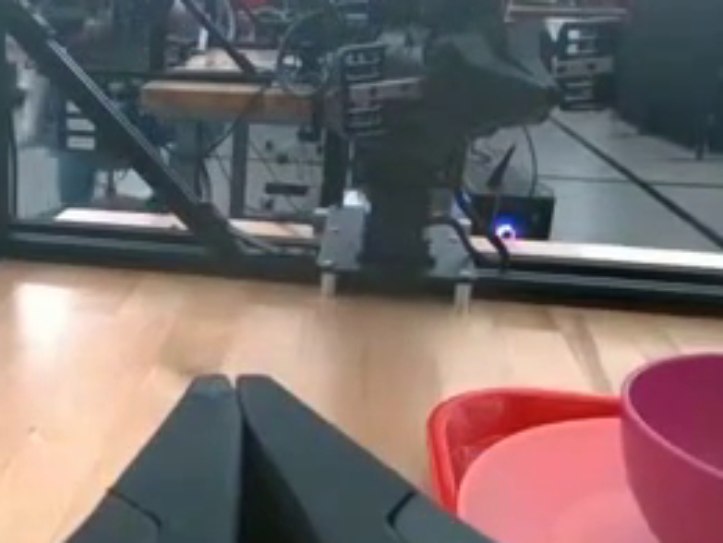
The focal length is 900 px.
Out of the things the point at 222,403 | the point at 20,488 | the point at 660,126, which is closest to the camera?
the point at 222,403

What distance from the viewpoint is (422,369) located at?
2.046 ft

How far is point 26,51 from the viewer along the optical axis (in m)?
0.720

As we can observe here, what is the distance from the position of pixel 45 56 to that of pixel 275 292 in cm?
27.7

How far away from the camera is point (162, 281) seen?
750mm

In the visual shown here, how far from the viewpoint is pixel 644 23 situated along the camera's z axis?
5.513 meters

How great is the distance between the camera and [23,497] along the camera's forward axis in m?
0.416

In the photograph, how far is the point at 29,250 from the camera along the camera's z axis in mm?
768

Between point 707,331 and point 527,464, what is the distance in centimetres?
32.8

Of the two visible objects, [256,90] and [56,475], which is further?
[256,90]

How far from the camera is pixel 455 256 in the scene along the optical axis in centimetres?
79.3

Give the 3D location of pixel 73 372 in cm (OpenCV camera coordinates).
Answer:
(-18.6, 6.6, 55.7)

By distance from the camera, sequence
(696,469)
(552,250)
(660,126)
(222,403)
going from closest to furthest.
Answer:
1. (222,403)
2. (696,469)
3. (552,250)
4. (660,126)

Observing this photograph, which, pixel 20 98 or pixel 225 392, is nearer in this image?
pixel 225 392

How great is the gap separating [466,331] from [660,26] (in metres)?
5.207

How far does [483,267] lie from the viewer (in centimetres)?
79.4

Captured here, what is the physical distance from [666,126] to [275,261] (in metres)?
5.106

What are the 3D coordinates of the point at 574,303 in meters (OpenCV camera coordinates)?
(0.165, 0.026, 0.779)

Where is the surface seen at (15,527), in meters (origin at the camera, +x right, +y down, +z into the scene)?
(-0.160, 0.120, 0.392)

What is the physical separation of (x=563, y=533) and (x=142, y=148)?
1.530ft

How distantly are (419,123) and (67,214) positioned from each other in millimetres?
420

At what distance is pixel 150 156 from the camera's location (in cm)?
74.5

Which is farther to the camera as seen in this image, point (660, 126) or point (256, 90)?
point (660, 126)
